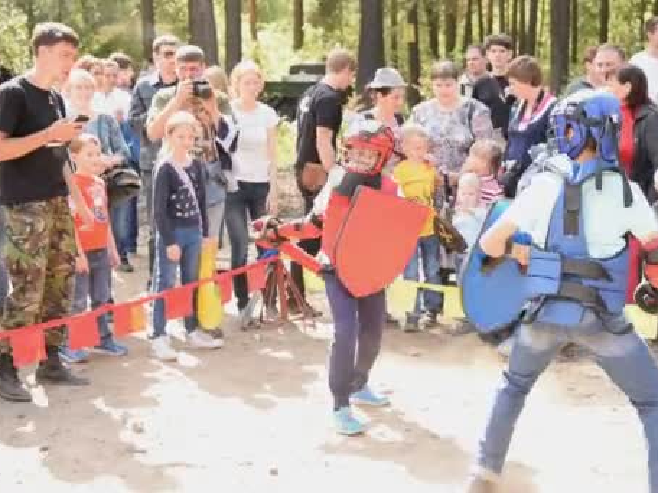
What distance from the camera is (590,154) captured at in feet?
15.3

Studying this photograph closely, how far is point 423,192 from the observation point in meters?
8.61

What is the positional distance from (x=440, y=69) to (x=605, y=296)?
15.2 feet

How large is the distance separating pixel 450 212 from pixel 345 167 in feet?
9.74

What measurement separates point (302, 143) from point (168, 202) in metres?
1.35

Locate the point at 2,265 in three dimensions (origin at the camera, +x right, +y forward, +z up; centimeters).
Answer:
(-233, 848, -14)

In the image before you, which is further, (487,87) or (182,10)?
(182,10)

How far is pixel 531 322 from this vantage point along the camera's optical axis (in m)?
4.77

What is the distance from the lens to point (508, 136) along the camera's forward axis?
28.5 ft

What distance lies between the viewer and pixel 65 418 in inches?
265

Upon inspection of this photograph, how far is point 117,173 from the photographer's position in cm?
861

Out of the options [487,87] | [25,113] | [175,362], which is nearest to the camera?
[25,113]

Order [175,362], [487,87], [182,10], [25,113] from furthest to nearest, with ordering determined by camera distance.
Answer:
[182,10] > [487,87] > [175,362] > [25,113]

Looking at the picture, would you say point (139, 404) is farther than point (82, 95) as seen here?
No

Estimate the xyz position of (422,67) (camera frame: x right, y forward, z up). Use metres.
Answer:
(3.38, 42.66, 6.53)

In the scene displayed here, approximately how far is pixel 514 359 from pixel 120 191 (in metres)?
4.44

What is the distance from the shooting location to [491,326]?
18.2ft

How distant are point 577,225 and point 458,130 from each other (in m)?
4.49

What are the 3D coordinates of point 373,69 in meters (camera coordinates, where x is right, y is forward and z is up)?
(0.83, 22.09, 3.32)

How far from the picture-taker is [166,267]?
8.20m

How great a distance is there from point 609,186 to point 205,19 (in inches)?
580

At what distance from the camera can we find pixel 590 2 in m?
42.5

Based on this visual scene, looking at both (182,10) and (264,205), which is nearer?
(264,205)
